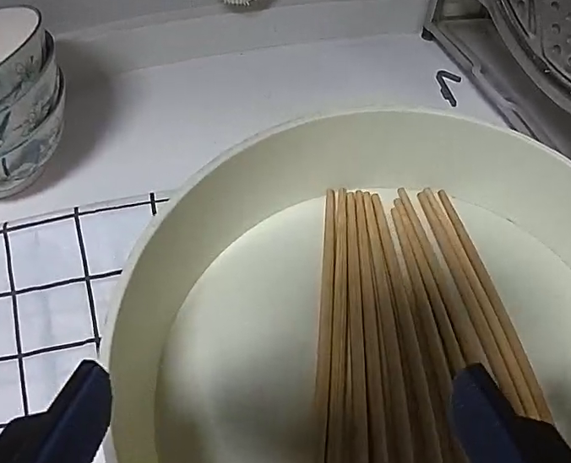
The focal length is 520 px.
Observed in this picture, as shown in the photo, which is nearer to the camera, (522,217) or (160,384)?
(160,384)

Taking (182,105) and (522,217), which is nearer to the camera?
(522,217)

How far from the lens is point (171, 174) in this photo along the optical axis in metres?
0.339

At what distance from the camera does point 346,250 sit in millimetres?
278

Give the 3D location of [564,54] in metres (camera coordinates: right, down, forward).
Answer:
(0.203, -0.129, 0.321)

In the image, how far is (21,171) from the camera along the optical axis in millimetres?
286

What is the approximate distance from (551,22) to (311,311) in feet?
0.902

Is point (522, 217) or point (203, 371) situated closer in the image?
point (203, 371)

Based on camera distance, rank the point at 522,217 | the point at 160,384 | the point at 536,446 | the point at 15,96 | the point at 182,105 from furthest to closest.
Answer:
1. the point at 182,105
2. the point at 522,217
3. the point at 15,96
4. the point at 160,384
5. the point at 536,446

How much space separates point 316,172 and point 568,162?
145mm

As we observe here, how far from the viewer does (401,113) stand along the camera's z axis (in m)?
0.271

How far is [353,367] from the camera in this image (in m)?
0.239

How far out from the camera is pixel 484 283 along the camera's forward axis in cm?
27.2

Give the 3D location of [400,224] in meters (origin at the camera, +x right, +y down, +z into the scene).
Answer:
(0.066, -0.004, 0.291)

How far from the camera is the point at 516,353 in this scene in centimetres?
24.7

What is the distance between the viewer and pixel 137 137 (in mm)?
357

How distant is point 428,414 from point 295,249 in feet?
0.367

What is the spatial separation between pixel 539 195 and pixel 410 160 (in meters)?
0.082

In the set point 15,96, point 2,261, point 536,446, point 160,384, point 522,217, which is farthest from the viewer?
point 522,217

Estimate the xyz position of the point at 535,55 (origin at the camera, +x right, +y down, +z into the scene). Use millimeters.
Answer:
(192, -136, 349)

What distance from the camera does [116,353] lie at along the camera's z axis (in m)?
0.184

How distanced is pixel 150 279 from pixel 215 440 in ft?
0.256
